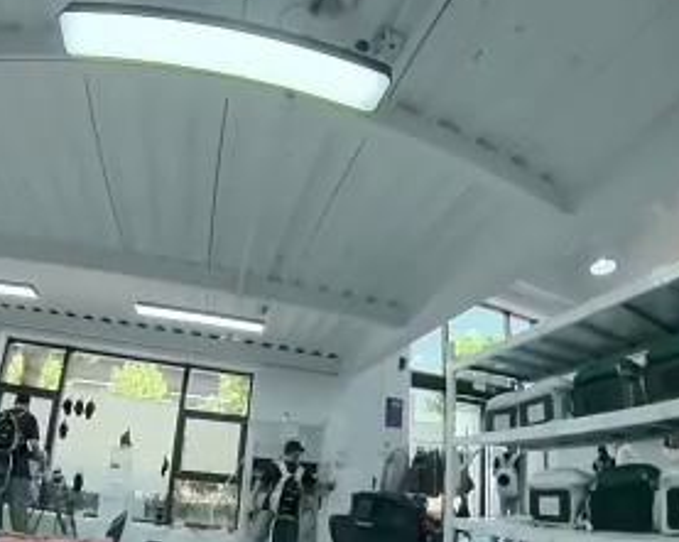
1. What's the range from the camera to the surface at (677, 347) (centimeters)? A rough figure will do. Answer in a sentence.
Looking through the camera, the surface at (677, 347) is about 95 centimeters away.
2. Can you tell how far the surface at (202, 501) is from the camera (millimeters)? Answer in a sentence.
The depth of the surface at (202, 501) is 3763 millimeters.
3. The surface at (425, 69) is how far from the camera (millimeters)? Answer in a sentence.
The camera is separated from the surface at (425, 69) by 1658 millimeters.
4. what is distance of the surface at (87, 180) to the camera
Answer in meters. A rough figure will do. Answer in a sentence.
Seen from the camera, the surface at (87, 180) lies at a depth of 2.25 meters.
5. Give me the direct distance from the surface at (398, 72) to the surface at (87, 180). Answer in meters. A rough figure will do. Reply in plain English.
Straight-line distance, the surface at (398, 72) to the surface at (87, 180): 1.99 meters.
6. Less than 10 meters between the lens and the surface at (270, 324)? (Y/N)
Y
